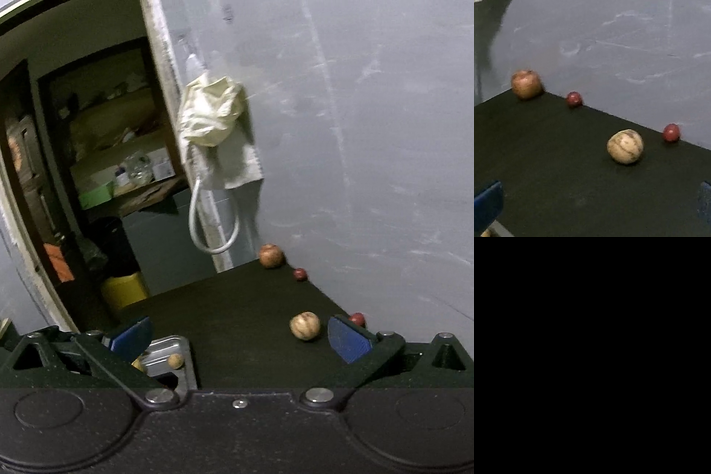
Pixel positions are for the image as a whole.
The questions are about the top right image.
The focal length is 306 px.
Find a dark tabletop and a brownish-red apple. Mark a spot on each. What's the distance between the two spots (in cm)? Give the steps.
Dark tabletop: at (557, 153), depth ≈ 49.2 cm
Brownish-red apple: at (526, 84), depth ≈ 62.2 cm
Gap across the image ≈ 15.0 cm
Depth gap = 62.2 - 49.2 = 13.0 cm
Total distance = √(gap across the image² + depth gap²) = √(15.0² + 13.0²) = 19.8 cm
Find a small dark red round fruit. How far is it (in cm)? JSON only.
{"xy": [574, 99], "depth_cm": 60.5}
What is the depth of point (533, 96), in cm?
65.6
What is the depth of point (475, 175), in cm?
44.3
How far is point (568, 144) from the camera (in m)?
0.511
